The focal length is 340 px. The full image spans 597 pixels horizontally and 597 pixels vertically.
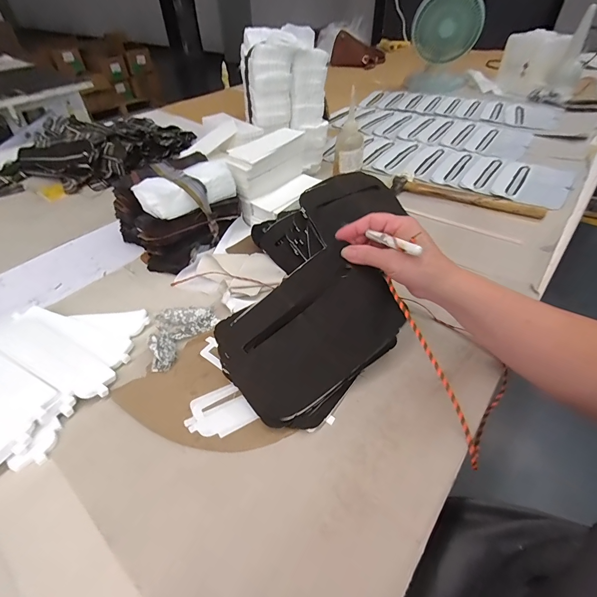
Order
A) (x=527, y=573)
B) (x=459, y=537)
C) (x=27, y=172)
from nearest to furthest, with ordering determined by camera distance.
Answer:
1. (x=527, y=573)
2. (x=459, y=537)
3. (x=27, y=172)

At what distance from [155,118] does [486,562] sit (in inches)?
54.55

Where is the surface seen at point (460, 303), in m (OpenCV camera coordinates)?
(0.167, 0.005, 0.355)

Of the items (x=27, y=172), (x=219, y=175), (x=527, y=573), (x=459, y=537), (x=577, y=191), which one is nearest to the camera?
(x=527, y=573)

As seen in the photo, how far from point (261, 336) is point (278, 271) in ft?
0.58

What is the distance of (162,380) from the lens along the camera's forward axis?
16.12 inches

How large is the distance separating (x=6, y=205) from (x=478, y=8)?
1482 millimetres

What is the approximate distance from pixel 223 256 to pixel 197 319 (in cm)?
12.9

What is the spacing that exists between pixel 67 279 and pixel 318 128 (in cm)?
56.5

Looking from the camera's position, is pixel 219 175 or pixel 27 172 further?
pixel 27 172

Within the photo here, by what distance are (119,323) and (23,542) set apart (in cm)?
25.2

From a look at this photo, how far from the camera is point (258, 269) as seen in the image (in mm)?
548

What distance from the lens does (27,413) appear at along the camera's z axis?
0.36 metres

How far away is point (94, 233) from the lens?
660 mm

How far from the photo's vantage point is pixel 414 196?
27.90 inches

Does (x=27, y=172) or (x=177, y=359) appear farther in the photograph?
(x=27, y=172)

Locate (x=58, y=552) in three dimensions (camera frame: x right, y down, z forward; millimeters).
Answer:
(-201, 212, 288)

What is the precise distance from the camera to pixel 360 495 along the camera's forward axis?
0.31m

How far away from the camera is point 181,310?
47.5 centimetres

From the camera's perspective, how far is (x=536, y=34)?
1017 mm

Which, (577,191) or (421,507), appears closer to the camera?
(421,507)

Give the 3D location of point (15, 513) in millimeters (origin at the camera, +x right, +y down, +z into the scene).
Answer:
(-257, 195, 313)

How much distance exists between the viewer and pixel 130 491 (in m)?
0.32
